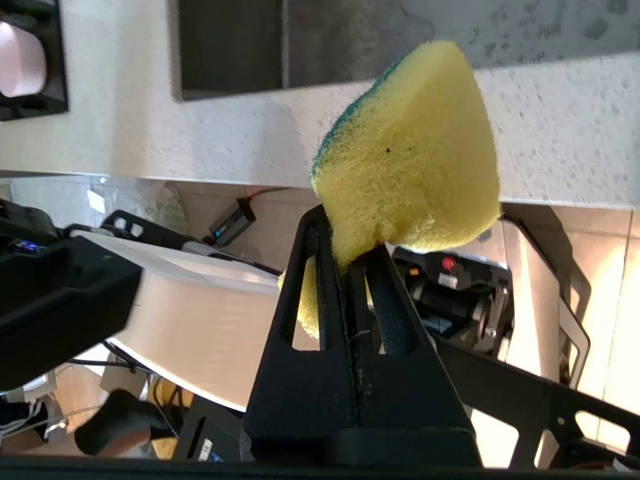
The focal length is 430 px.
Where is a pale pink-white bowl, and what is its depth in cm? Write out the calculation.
Location: (17, 58)
Endpoints: (18, 27), (18, 96)
Size in the image = 96 - 27 = 69 px
Physical size ≈ 11.5 cm
Distance from the camera = focal length × physical size / size in the image = 430 × 11.5 / 69 = 71.7 cm
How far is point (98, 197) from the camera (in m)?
2.527
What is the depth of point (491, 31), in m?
0.521
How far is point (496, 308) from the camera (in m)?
1.087
